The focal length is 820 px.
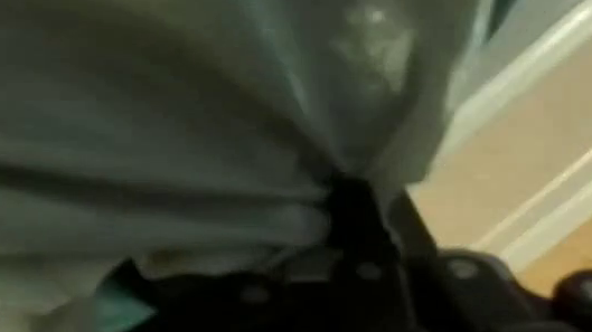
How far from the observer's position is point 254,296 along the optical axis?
0.390 ft

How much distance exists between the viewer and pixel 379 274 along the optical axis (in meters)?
0.129

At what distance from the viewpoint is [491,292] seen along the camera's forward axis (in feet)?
0.413

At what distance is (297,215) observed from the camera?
165 mm

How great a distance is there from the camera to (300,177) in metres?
0.167
